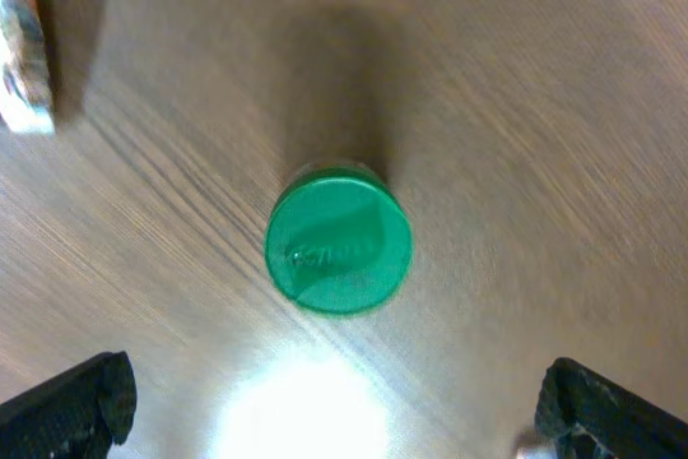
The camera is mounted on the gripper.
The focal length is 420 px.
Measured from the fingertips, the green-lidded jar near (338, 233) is 92 millimeters away.
